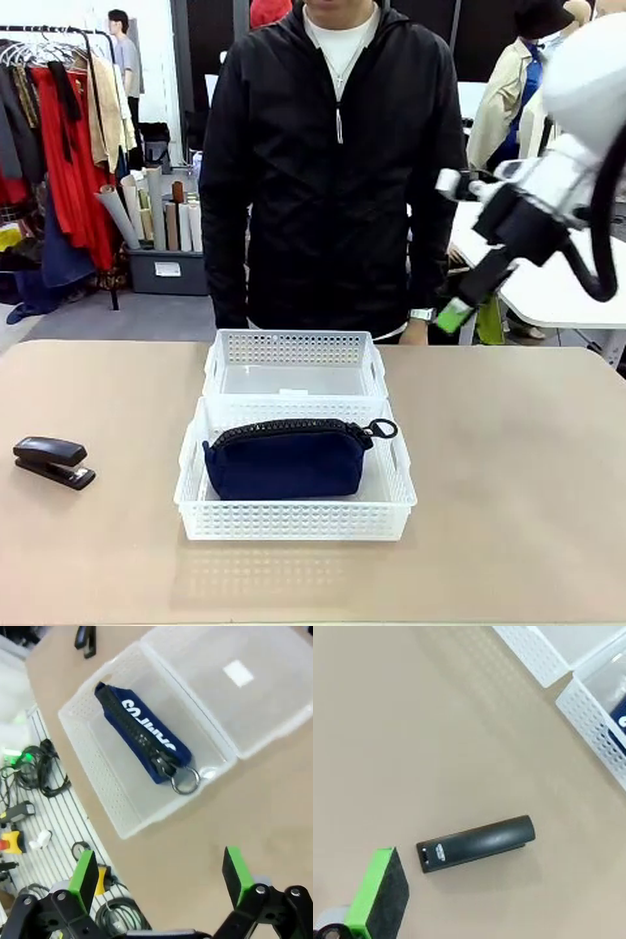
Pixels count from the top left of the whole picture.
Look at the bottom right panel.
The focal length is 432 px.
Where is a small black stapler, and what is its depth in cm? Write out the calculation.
Location: (475, 842)
Endpoints: (420, 859), (534, 828)
Size in pixels = √((534 − 420)² + (859 − 828)²) = 118 px
True size ≈ 12.0 cm
Depth = focal length × true size ÷ size in pixels = 432 × 12.0 ÷ 118 = 43.9 cm
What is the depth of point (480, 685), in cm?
53.9
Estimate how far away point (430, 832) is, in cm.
44.9
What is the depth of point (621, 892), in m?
0.489
